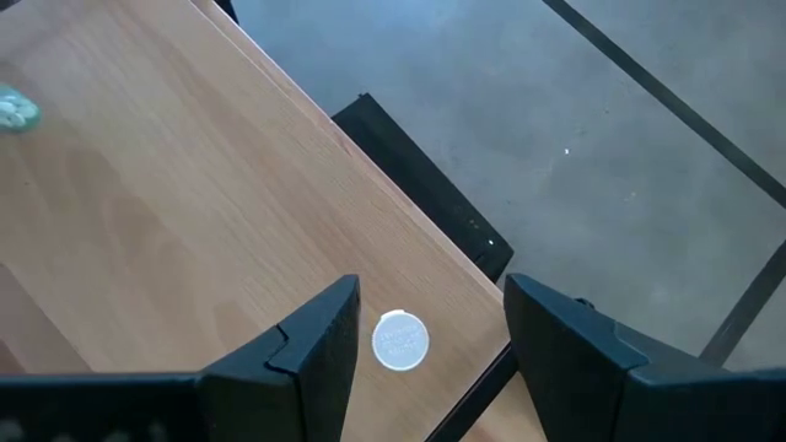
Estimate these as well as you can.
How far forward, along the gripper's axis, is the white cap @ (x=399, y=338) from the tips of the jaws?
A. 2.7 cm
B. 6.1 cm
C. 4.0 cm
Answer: B. 6.1 cm
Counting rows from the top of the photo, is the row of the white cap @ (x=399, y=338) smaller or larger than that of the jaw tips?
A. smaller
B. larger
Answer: B. larger
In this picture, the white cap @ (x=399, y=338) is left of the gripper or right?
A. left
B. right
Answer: A. left
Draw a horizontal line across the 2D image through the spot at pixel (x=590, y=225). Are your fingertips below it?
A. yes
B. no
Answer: A. yes
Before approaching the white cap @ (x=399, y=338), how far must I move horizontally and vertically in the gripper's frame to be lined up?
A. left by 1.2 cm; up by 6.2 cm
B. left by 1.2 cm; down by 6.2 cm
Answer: B. left by 1.2 cm; down by 6.2 cm
